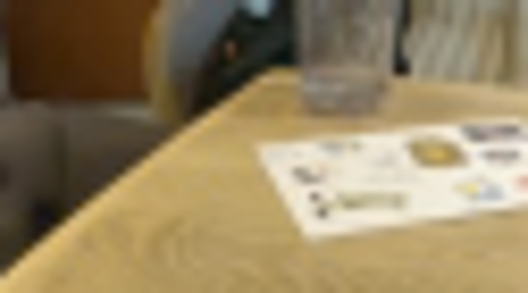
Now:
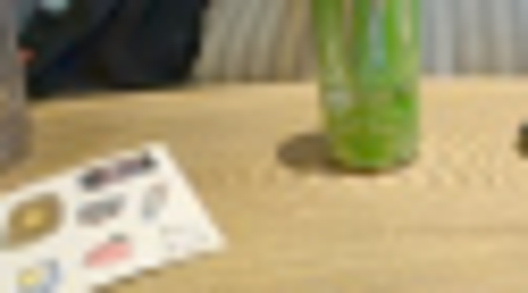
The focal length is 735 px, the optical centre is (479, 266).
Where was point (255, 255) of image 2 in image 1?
out of view
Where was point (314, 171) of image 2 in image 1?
out of view
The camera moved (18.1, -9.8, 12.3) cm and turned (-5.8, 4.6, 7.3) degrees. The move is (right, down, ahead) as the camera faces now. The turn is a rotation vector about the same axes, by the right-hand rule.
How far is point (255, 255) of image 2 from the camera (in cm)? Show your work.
Match in image 1: out of view, so can't triangulate
Depth by eye: about 35.0 cm
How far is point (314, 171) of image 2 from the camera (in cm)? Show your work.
Match in image 1: out of view, so can't triangulate
Depth by eye: about 42.4 cm
